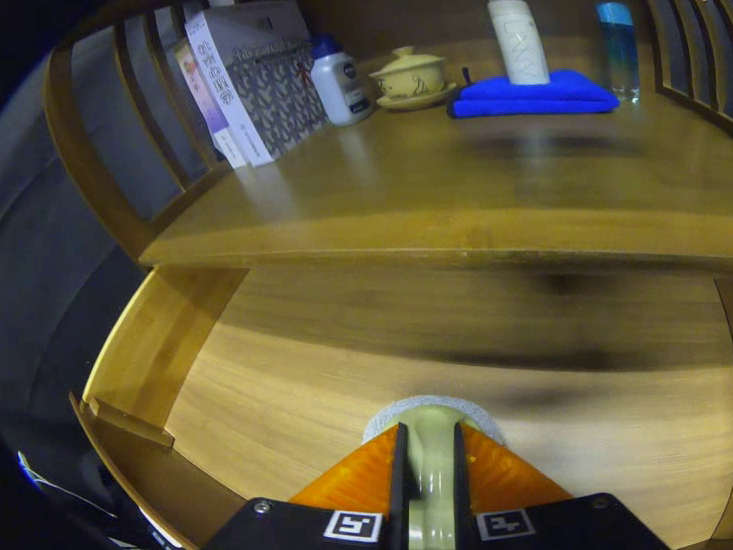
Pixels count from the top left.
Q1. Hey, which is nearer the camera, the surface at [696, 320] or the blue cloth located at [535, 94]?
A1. The surface at [696, 320] is closer.

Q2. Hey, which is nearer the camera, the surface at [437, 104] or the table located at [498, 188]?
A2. The table located at [498, 188] is closer.

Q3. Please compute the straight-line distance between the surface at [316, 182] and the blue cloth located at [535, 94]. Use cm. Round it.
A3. roughly 19 cm

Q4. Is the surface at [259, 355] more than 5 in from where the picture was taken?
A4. Yep

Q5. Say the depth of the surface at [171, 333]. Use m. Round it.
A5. That's 0.29 m.

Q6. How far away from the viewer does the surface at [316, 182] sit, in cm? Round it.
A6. Roughly 22 cm.

